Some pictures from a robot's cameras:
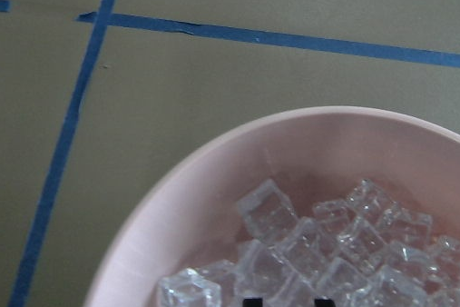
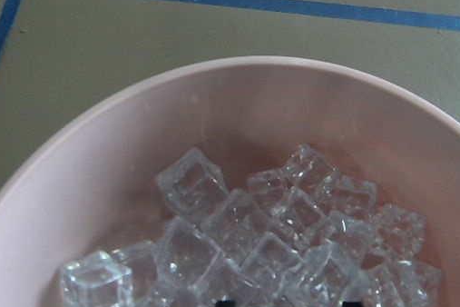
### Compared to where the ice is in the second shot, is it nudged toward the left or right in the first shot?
right

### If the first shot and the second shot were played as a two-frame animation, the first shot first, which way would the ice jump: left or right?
left

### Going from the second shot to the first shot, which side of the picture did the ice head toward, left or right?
right

